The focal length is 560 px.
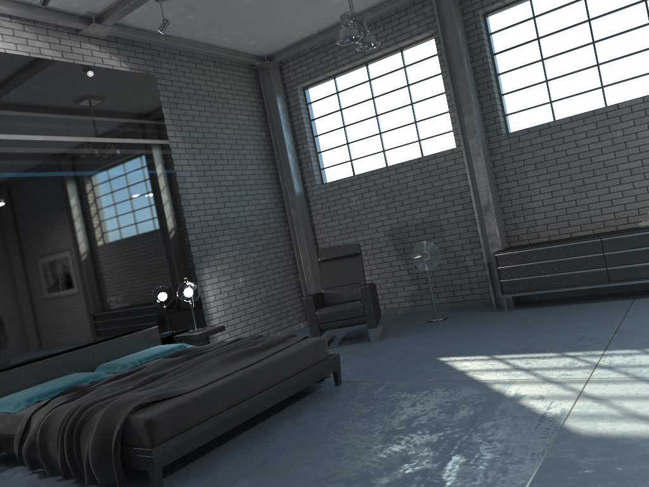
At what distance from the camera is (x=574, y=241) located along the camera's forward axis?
5871 mm

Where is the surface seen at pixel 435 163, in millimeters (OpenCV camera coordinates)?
(1419, -1021, 7213)

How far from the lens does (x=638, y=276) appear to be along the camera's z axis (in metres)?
5.59

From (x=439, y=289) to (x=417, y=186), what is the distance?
4.55 feet

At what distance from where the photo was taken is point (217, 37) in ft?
23.5

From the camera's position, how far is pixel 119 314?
18.9ft

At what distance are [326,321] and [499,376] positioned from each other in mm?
2511

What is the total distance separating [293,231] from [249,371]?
14.9ft

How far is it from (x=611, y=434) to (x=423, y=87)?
18.1 feet

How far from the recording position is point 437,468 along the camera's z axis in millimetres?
2762

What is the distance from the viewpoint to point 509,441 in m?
2.92

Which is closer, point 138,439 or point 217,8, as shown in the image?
point 138,439

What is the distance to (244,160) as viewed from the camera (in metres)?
7.87

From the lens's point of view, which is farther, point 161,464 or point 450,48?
point 450,48

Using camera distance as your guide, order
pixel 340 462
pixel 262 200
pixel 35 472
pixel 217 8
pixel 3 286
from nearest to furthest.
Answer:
pixel 340 462 → pixel 35 472 → pixel 3 286 → pixel 217 8 → pixel 262 200

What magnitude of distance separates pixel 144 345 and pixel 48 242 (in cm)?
138

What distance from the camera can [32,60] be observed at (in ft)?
17.8

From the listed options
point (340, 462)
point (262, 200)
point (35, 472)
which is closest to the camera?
point (340, 462)

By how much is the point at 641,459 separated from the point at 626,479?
0.66ft

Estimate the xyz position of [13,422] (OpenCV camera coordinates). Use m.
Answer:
(-2.28, 1.31, 4.12)

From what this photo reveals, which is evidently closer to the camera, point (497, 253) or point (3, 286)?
point (3, 286)

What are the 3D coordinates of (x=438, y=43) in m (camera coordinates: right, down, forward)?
(1.42, -2.49, 6.99)

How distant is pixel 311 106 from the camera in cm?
842
